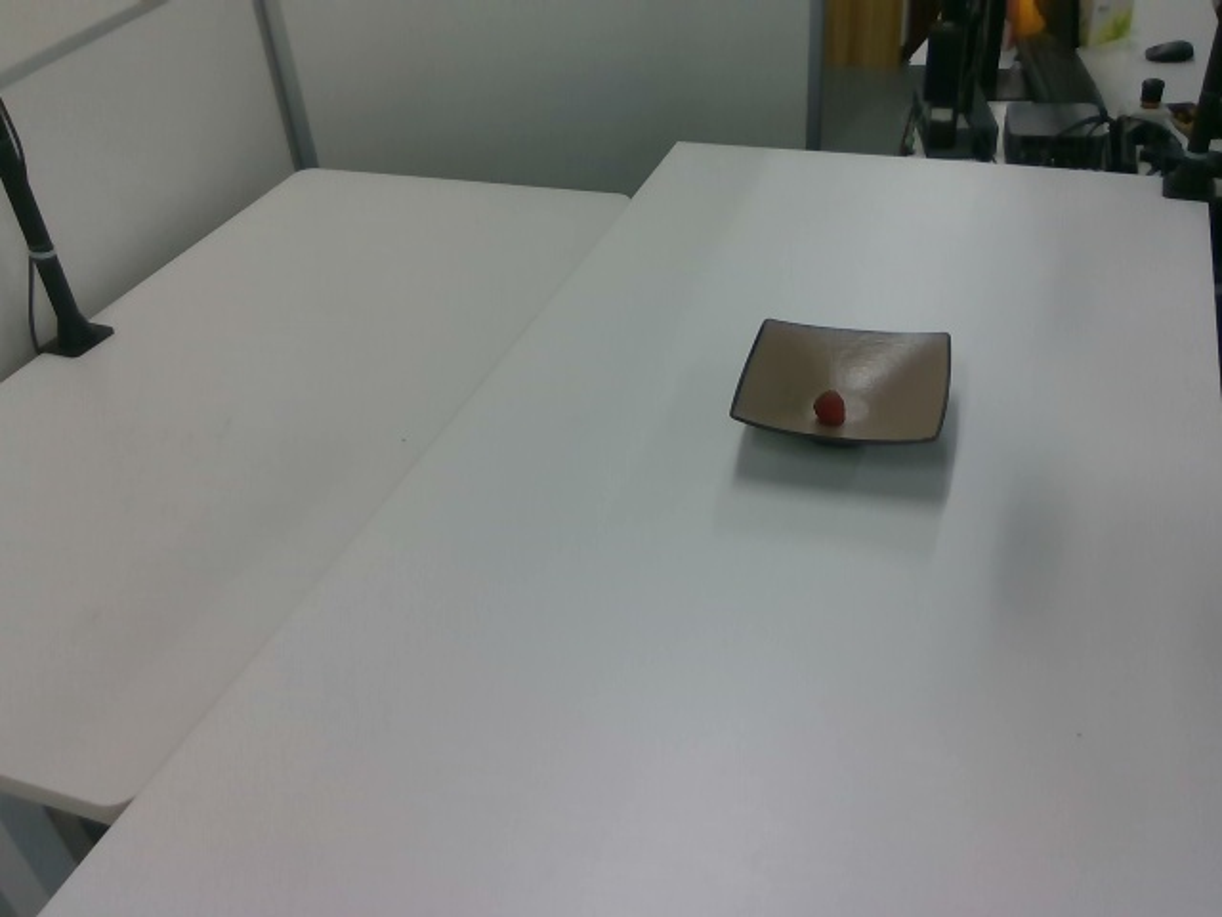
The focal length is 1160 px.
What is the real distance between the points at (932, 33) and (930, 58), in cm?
1.8
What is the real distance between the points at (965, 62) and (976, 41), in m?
0.019
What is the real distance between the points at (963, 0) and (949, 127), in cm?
9.7
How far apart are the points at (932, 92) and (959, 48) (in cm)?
4.0
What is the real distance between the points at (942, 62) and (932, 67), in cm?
0.8
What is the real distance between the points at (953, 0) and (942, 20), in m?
0.017
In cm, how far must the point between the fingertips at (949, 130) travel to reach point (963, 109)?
4.4
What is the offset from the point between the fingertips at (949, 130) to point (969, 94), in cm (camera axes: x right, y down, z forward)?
2.2, -3.7, 1.9
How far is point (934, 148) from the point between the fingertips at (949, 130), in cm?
5.0
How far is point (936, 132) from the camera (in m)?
0.958
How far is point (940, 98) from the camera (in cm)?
92.5
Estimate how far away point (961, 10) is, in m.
0.917
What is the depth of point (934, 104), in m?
0.929
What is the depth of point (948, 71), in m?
0.913
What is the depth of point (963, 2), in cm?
91.4
